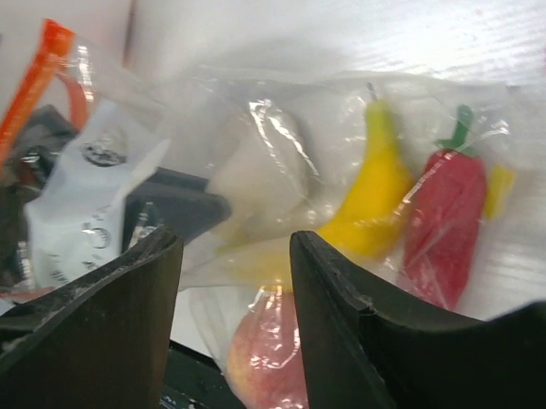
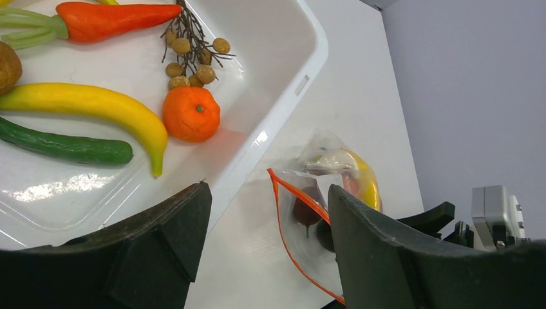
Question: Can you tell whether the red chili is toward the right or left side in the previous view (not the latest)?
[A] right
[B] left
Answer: [A] right

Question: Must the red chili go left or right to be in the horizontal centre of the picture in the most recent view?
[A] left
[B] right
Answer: [B] right

